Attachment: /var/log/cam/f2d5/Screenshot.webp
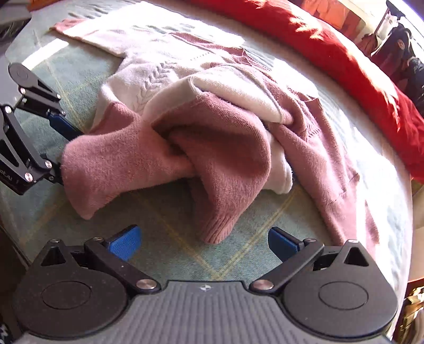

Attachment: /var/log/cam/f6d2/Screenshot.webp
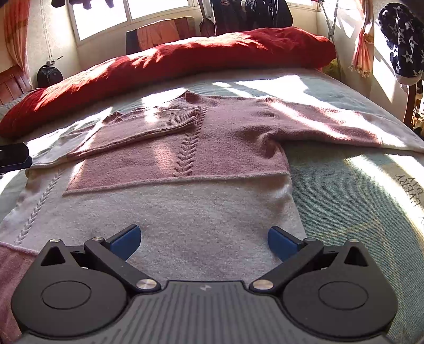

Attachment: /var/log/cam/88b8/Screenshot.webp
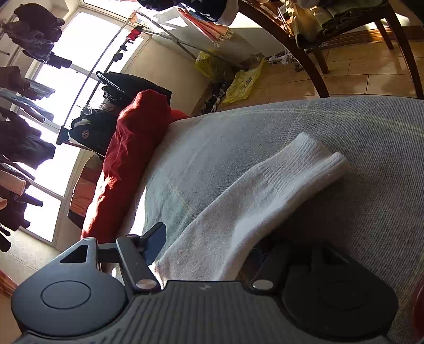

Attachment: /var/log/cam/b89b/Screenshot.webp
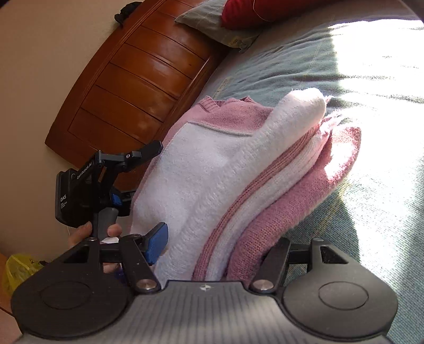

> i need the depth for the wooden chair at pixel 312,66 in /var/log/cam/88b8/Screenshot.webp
about 48 cm
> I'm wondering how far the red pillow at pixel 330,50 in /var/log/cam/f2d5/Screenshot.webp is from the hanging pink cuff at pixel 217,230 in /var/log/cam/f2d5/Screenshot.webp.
about 65 cm
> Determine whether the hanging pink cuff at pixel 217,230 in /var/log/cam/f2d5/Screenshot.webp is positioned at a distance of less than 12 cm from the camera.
no
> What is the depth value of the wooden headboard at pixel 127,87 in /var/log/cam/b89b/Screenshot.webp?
about 76 cm
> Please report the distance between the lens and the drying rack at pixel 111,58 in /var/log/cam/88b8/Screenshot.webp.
about 175 cm
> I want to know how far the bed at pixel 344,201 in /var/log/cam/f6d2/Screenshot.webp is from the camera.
about 16 cm
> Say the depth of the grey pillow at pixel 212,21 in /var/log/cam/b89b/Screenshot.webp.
about 67 cm
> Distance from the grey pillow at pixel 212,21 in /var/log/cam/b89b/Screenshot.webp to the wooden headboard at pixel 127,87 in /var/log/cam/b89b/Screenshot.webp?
about 49 cm
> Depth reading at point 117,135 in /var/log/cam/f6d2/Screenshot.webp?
about 31 cm
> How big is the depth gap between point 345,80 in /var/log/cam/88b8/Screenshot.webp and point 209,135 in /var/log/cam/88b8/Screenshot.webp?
about 35 cm
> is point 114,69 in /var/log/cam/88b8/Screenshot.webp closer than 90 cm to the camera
no
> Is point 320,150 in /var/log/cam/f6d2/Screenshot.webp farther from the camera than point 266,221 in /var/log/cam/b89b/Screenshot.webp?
yes
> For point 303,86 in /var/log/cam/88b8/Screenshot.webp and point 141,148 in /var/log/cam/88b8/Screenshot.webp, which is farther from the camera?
point 303,86 in /var/log/cam/88b8/Screenshot.webp
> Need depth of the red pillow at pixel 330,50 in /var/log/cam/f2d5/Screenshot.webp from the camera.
about 42 cm
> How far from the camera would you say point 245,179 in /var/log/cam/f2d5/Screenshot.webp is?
about 16 cm
